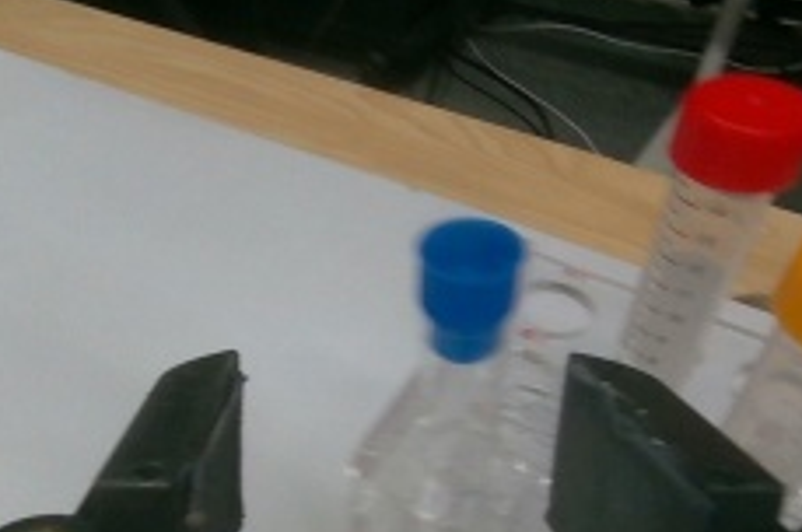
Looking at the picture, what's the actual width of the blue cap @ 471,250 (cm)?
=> 1.4 centimetres
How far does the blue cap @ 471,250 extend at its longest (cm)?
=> 2.2 centimetres
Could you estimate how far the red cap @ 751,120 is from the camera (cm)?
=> 11.9 centimetres
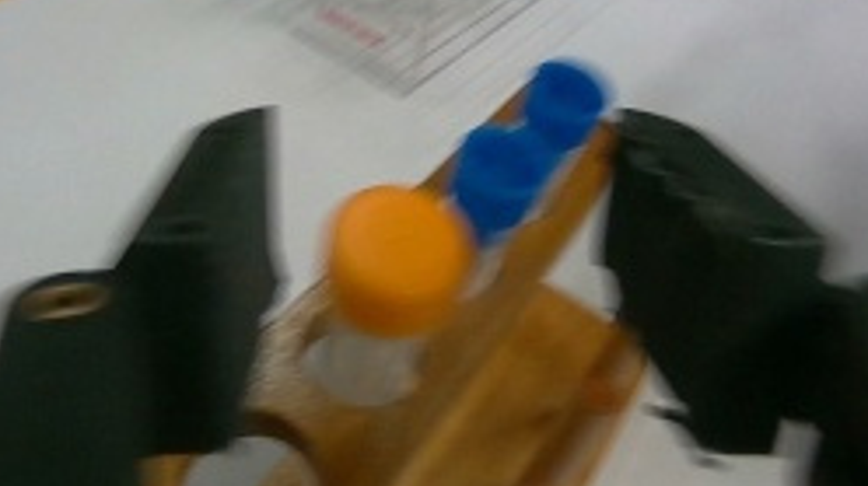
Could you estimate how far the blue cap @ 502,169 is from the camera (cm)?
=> 13.1 centimetres
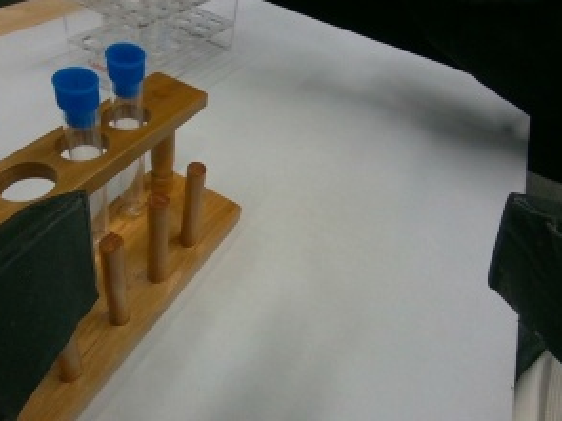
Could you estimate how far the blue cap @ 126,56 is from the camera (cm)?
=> 17.3 centimetres
